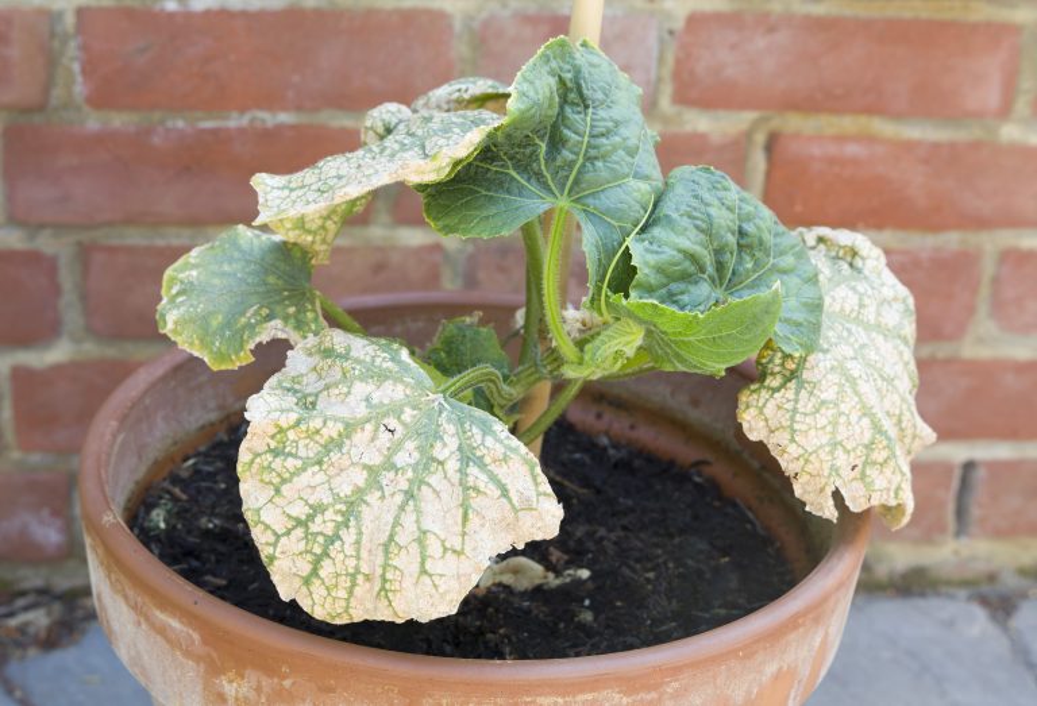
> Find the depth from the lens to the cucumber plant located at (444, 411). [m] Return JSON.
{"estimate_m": 0.669}
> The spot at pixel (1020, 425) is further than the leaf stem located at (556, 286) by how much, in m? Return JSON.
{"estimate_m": 0.475}
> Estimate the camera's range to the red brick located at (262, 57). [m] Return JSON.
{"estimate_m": 1.033}
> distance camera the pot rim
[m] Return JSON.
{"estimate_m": 0.646}
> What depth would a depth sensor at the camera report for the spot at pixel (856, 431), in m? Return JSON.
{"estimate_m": 0.727}
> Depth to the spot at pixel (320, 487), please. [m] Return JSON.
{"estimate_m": 0.652}
